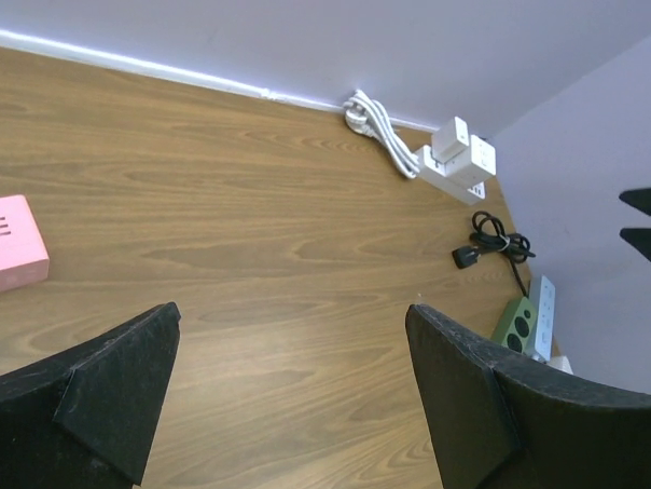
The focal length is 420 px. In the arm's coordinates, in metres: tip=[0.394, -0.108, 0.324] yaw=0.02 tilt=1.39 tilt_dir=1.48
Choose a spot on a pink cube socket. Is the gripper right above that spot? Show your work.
Pink cube socket: at (5, 258)
Where the gripper would land: (131, 412)
Error right in the image ≈ -0.121 m
Error up in the image ≈ 0.096 m
Image right, in the arm's axes = (cos(yaw), sin(yaw)) = (cos(0.02), sin(0.02)) = (1.000, 0.020)
Image up, in the arm's axes = (-sin(yaw), cos(yaw)) = (-0.020, 1.000)
Move = error right × image right + error up × image up = -0.121 × (1.000, 0.020) + 0.096 × (-0.020, 1.000) = (-0.123, 0.094) m
New position = tip + move = (0.394, -0.108) + (-0.123, 0.094) = (0.271, -0.014) m
Distance to move = √((-0.123)² + 0.094²) = 0.155 m
Lined up (within 0.02 m)? 0.155 ≥ 0.02, so no
